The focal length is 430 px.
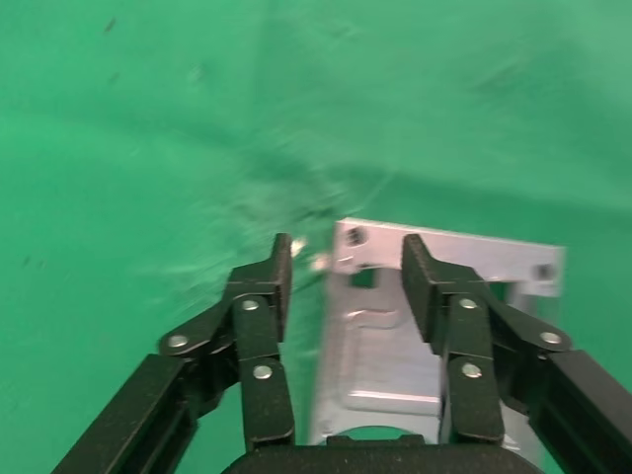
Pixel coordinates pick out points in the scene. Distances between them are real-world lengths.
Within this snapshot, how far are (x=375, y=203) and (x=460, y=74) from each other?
88 mm

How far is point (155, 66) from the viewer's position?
0.22 meters

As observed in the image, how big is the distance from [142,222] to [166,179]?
0.082 ft

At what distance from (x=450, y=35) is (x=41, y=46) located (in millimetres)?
212

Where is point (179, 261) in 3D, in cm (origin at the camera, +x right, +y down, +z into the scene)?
(-6.9, 1.2, 21.9)

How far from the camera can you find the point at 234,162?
8.80 inches

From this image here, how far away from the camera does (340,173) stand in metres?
0.23

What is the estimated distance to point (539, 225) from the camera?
23.5 cm

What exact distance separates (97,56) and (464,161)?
0.20 meters

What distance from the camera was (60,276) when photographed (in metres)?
0.21

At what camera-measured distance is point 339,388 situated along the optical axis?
0.21m

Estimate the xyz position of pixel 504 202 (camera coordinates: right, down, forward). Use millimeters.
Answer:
(103, -19, 233)

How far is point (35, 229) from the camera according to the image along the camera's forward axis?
0.21 metres

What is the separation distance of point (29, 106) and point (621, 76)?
32.2 centimetres

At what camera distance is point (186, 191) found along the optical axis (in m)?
0.22

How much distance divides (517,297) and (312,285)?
10.4 cm

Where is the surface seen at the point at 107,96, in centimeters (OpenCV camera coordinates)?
(-10.5, -7.1, 21.8)

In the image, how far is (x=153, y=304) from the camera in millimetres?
216
